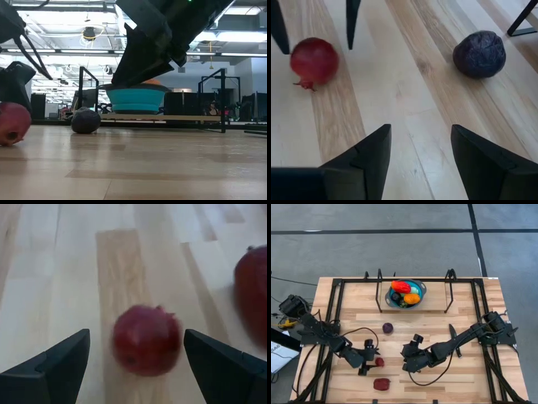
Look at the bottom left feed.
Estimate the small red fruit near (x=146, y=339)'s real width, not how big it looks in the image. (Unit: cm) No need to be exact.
4 centimeters.
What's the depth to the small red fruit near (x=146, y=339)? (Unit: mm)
100 millimeters.
